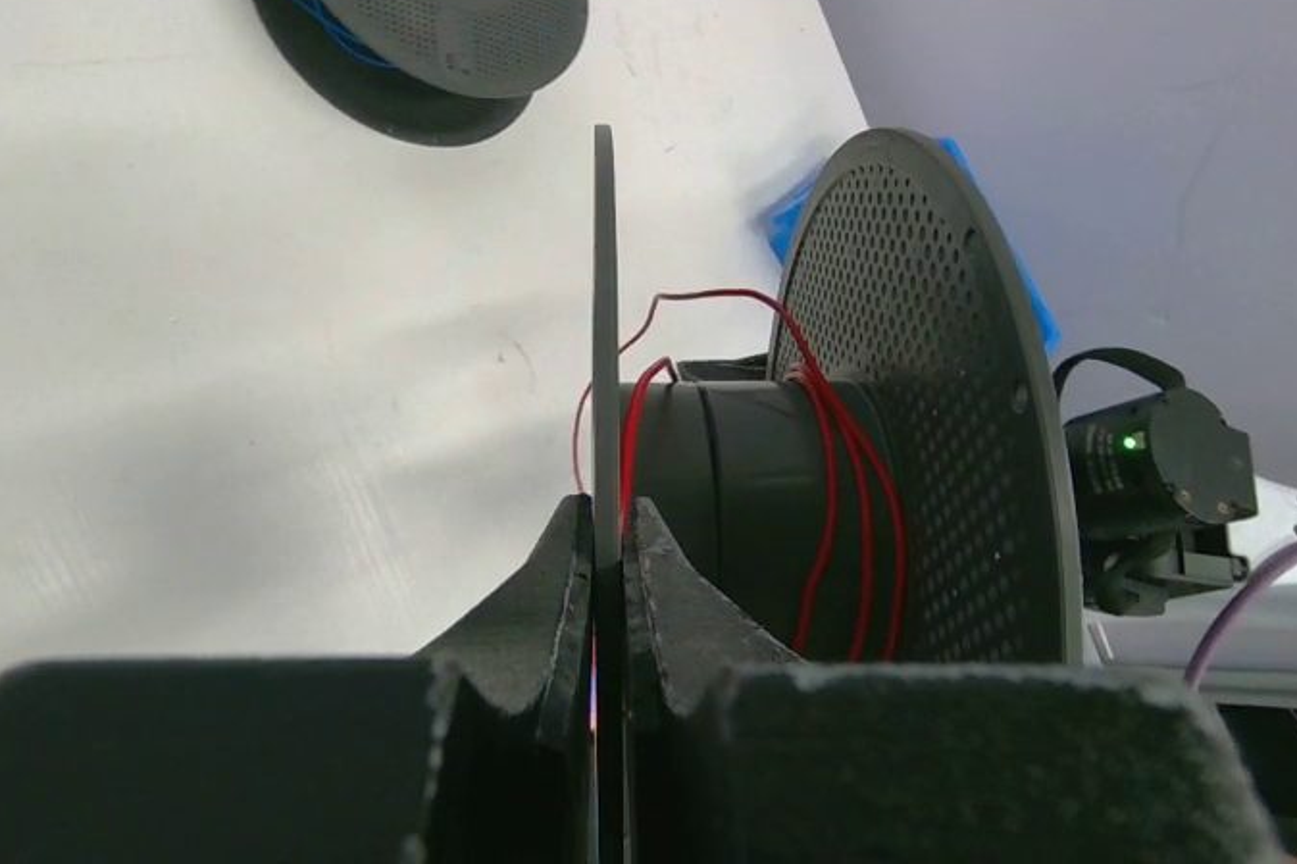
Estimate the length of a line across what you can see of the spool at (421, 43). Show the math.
Real span ≈ 18.4 cm
Edges: (276, 43), (580, 43)
Apparent span = 580 − 276 = 304 px
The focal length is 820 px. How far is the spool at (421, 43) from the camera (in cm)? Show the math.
Depth = focal length × real span ÷ apparent span = 820 × 18.4 ÷ 304 = 49.6 cm
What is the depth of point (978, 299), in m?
0.146
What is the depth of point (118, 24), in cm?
43.3
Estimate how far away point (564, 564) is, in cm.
10.3
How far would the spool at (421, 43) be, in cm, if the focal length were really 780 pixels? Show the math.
Depth = focal length × real span ÷ apparent span = 780 × 18.4 ÷ 304 = 47.2 cm
